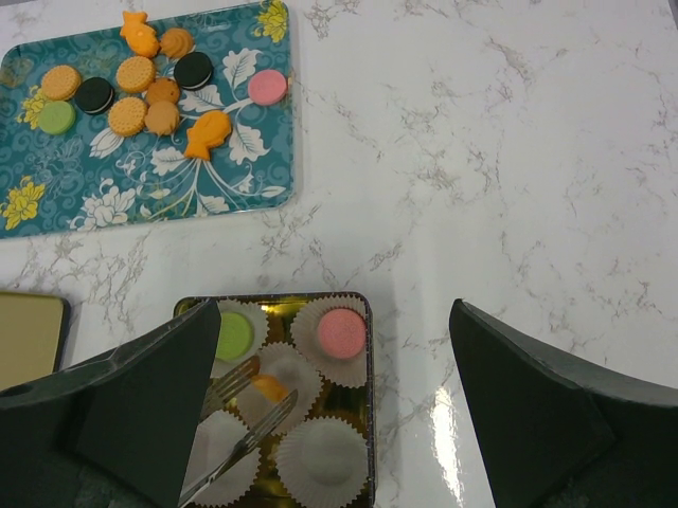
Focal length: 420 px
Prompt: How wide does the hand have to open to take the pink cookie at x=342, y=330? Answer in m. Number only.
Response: 0.043

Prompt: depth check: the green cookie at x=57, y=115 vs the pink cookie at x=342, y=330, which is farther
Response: green cookie

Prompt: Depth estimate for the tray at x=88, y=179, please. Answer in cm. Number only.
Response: 46.9

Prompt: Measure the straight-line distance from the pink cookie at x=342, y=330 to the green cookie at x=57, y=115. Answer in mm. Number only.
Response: 428

